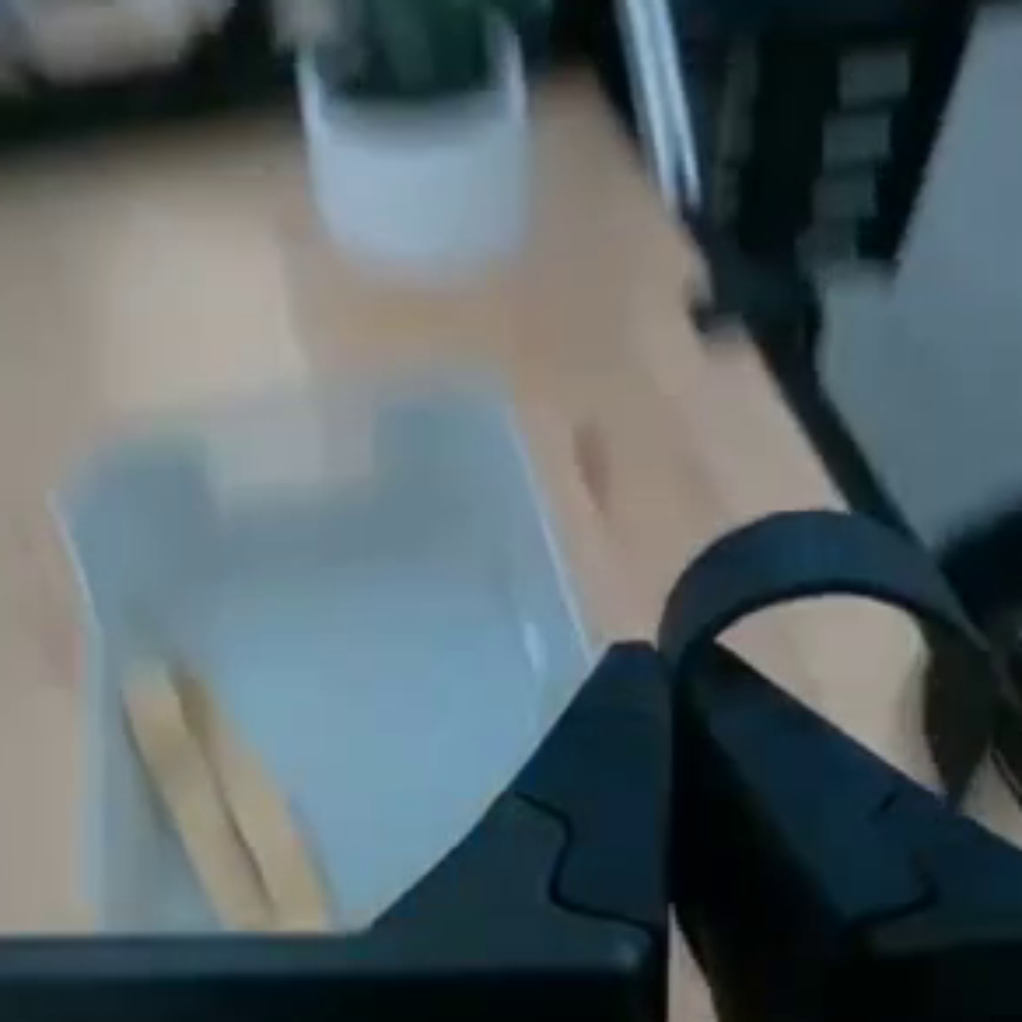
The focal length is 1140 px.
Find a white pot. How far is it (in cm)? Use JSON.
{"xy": [414, 159], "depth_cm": 46.3}
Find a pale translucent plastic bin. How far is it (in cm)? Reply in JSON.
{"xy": [313, 551], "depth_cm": 39.1}
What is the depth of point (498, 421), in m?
0.35
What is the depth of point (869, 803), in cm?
7.1
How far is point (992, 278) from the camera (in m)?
1.70
